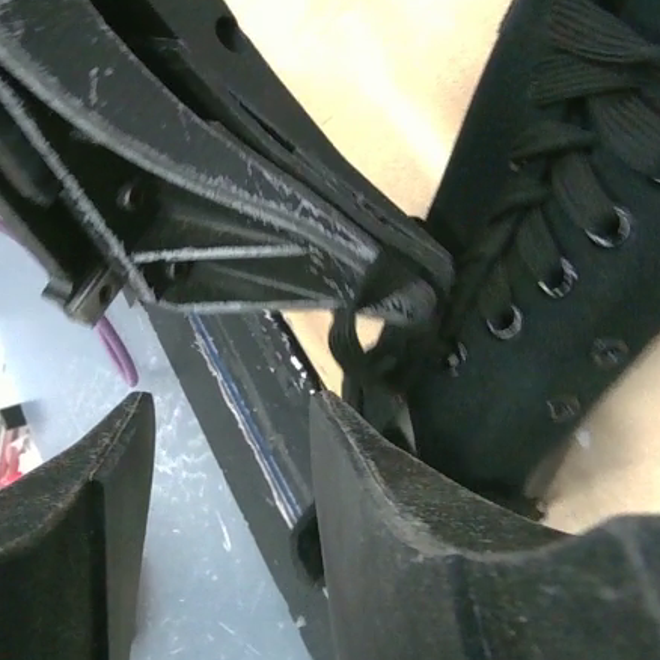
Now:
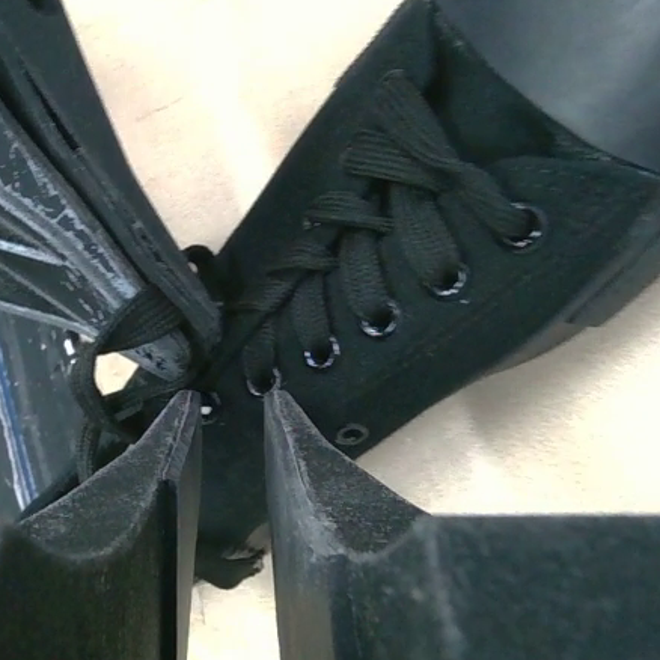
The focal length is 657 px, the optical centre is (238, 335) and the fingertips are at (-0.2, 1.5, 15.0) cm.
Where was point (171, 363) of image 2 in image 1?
[420, 309]
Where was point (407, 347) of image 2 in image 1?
[648, 247]
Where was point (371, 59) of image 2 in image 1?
out of view
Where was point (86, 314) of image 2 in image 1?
[331, 290]
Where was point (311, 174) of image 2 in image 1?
[502, 121]
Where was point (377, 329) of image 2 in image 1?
[610, 238]
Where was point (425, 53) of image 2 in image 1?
out of view
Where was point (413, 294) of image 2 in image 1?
[640, 193]
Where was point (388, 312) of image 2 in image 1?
[617, 219]
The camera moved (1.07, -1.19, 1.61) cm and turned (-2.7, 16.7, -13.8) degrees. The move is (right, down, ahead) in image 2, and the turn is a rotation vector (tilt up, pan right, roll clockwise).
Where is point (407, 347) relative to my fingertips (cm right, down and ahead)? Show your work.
Same point in image 1: (648, 247)
Lens distortion: small
Without the rotation = (648, 247) rotated by (2.7, -16.7, 13.8) degrees = (431, 296)
Shift in y = 296 - 347 = -51 px
Pixels from centre = 296 - 335 = -39 px
Depth = (focal length * move down - pixels from centre * move ahead) / shift = (657 * (-1.19) - (-39) * 1.61) / (-51) = (-781.83 - (-62.79)) / (-51) = -719.04 / (-51) = 14.1 cm
Right of the camera = (x - centre x) * depth / focal length = (407 - 238) * 14.1 / 657 = 3.6 cm
Down from the camera = (y - centre y) * depth / focal length = (347 - 335) * 14.1 / 657 = 0.3 cm
Offset = (right, down, depth) - fingertips = (3.6, 0.3, 14.1) - (-0.2, 1.5, 15.0) = (3.8, -1.2, -0.9) cm
Would the fingertips close on that exact spot? maybe
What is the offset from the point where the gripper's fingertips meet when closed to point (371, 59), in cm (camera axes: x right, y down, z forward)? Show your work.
Same point in image 1: out of view, so can't triangulate
Depth: about 15.8 cm
Right of the camera = (x - centre x) * depth / focal length = (371 - 238) * 15.8 / 657 = 3.2 cm
Down from the camera = (y - centre y) * depth / focal length = (59 - 335) * 15.8 / 657 = -6.6 cm
Offset = (right, down, depth) - fingertips = (3.2, -6.6, 15.8) - (-0.2, 1.5, 15.0) = (3.4, -8.1, 0.8) cm
Would the fingertips close on that exact spot? no
